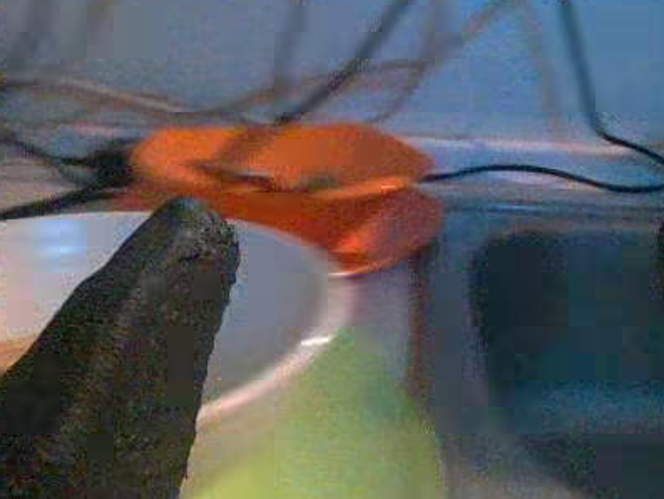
the depth at pixel (343, 81), in millimeters? Roughly 561 millimetres
Can you see whether pixel (347, 173) or pixel (452, 148) is farther from the camera? Pixel (452, 148)
Which of pixel (618, 406) or pixel (15, 476) is the shorter distance from the camera? Pixel (15, 476)
